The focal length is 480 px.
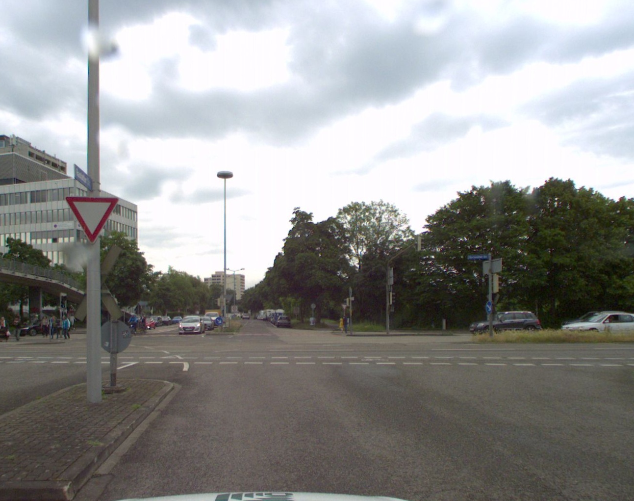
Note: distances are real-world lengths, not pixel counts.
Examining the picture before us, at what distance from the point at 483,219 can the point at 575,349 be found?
28513 mm

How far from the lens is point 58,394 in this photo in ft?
24.6

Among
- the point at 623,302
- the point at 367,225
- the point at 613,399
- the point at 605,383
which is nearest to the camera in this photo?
the point at 613,399

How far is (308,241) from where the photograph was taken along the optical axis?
58116 mm

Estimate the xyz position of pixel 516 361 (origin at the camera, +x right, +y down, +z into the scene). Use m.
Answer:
(5.31, 3.03, 13.62)

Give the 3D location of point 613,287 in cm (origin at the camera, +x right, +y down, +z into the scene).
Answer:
(2523, 352, 4560)

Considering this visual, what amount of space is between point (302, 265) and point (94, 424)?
50.3m

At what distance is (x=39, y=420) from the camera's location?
5.60m

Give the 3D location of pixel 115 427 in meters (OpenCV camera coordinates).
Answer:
(-2.50, 2.15, 5.38)

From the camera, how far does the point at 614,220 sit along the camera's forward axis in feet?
175

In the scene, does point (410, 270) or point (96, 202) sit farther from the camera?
point (410, 270)

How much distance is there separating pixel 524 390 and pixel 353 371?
3.59 metres

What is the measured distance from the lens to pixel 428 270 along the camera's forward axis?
157 feet

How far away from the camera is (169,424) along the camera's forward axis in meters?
5.92

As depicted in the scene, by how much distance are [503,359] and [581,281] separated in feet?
117

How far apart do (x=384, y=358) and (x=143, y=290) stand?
3163 centimetres

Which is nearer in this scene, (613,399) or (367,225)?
(613,399)

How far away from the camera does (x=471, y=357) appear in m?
14.6

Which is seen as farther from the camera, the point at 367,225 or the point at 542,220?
the point at 367,225

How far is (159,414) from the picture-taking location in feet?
21.1

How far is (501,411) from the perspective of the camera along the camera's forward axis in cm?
699

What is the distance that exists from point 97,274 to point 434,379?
118 ft

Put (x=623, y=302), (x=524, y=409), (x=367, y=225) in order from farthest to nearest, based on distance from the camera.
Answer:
(x=367, y=225)
(x=623, y=302)
(x=524, y=409)
